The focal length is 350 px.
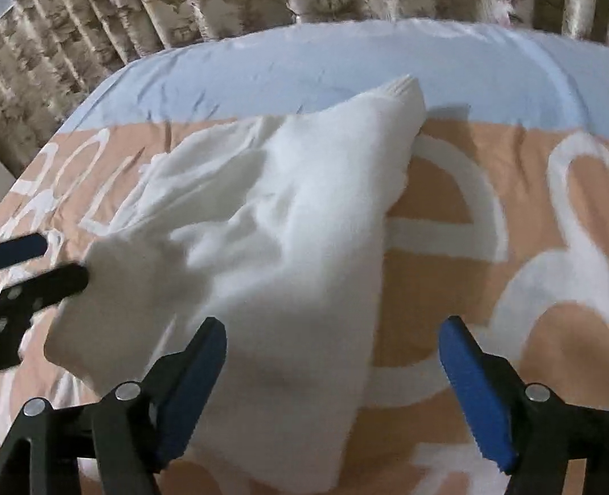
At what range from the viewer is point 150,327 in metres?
0.177

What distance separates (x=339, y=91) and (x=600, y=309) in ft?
0.977

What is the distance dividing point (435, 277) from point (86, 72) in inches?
47.48

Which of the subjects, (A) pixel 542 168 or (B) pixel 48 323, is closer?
(A) pixel 542 168

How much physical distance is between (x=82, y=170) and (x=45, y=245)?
10.09 inches

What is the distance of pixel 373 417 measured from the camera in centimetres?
16.3

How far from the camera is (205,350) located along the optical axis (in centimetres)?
9.8

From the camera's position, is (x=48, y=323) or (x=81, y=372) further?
(x=48, y=323)

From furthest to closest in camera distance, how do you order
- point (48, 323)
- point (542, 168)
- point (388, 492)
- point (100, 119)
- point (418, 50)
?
point (100, 119), point (418, 50), point (48, 323), point (542, 168), point (388, 492)

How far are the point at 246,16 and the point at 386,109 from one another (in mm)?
664

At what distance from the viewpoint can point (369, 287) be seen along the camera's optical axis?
0.522 feet

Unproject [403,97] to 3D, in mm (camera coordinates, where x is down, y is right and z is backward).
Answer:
(-111, 73, -237)

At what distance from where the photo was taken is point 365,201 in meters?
0.169

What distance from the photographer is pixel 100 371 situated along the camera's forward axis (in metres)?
0.163

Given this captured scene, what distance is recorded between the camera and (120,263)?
178 mm

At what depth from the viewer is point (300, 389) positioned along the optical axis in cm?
14.4

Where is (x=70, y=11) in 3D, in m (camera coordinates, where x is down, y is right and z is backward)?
(-0.644, -0.680, -0.653)

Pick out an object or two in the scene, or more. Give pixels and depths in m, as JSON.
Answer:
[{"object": "white cloth", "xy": [272, 244], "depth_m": 0.183}]
